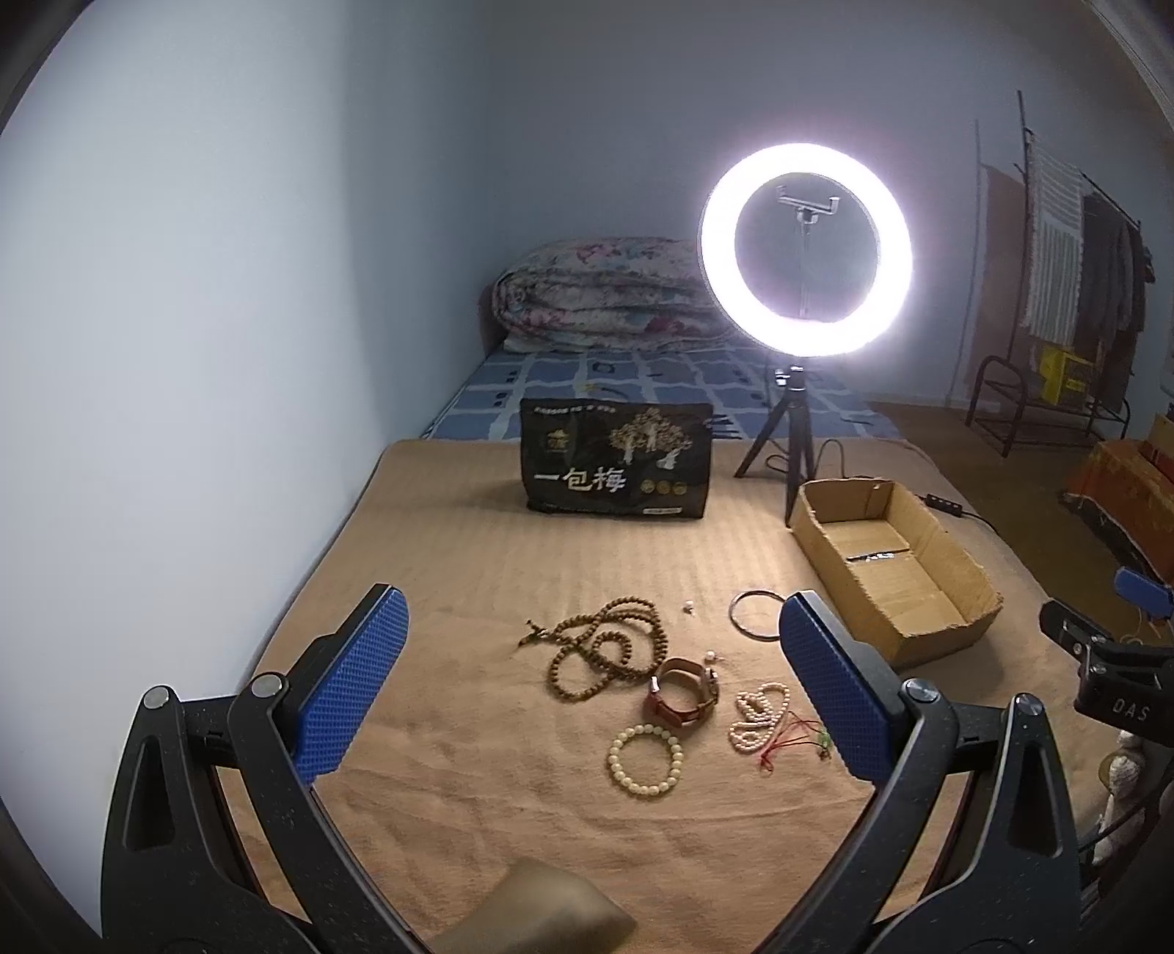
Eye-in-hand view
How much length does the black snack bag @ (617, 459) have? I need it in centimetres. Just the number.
23.3

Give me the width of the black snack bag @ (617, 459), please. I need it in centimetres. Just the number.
14.1

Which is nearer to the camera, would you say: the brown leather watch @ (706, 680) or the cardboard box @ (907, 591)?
brown leather watch

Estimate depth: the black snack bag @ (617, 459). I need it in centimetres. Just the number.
55.1

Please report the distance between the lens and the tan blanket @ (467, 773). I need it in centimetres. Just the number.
27.7

